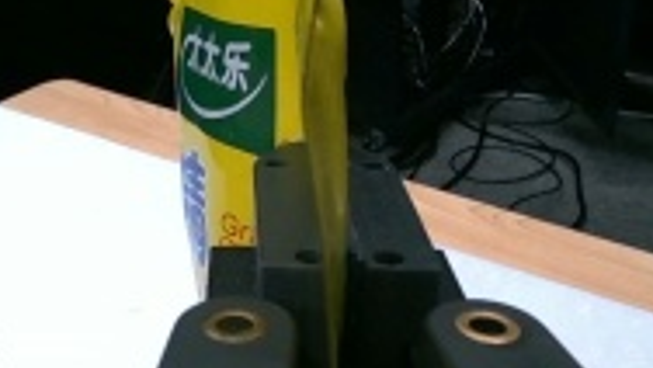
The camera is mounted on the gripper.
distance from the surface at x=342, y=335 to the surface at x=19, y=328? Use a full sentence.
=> The distance of the surface at x=342, y=335 from the surface at x=19, y=328 is about 32.6 cm.
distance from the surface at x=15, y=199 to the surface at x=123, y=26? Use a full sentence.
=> The distance of the surface at x=15, y=199 from the surface at x=123, y=26 is about 110.6 cm.
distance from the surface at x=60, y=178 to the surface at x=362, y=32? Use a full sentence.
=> The distance of the surface at x=60, y=178 from the surface at x=362, y=32 is about 115.5 cm.
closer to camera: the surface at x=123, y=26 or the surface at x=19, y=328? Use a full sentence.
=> From the camera's viewpoint, the closer of the surface at x=123, y=26 and the surface at x=19, y=328 is the surface at x=19, y=328.
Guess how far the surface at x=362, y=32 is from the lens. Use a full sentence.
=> The surface at x=362, y=32 appears at a camera distance of 157.9 cm.
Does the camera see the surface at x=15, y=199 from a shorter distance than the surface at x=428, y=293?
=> No
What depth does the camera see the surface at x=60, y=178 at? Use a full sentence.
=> The z-distance from the camera to the surface at x=60, y=178 is 49.6 cm.
